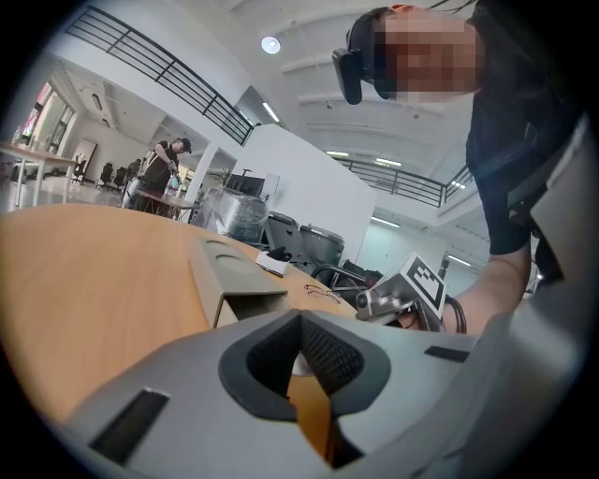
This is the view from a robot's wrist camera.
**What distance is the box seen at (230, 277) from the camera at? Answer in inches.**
Roughly 9.5 in.

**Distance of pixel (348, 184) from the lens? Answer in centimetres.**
297.9 cm or so.

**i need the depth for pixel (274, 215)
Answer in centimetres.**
235.4 cm or so.

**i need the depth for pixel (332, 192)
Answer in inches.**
Looks like 121.0 in.

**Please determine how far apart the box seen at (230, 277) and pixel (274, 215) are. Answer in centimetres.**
About 217.5 cm, straight-line.

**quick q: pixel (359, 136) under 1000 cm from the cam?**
Yes

